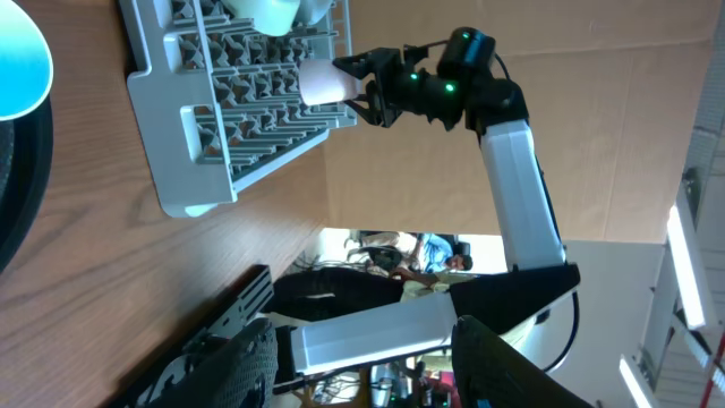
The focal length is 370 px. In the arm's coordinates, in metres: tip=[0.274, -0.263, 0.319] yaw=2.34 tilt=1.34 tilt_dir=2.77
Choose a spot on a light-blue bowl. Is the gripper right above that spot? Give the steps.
Light-blue bowl: pixel (26, 61)
Where the gripper would land: left of the picture
Error right in the picture ≈ 0.084 m
Error up in the picture ≈ 0.117 m
Picture right, in the arm's axes = (cos(yaw), sin(yaw)) = (cos(2.34), sin(2.34)) = (-0.696, 0.718)
Picture up, in the arm's axes = (-sin(yaw), cos(yaw)) = (-0.718, -0.696)
Move = error right · picture right + error up · picture up = 0.084 · (-0.696, 0.718) + 0.117 · (-0.718, -0.696) = (-0.142, -0.021) m
Target = tip + move = (0.274, -0.263) + (-0.142, -0.021) = (0.132, -0.284) m
Distance to move = √((-0.142)² + (-0.021)²) = 0.144 m
Lined up (within 0.02 m)? 0.144 ≥ 0.02, so no
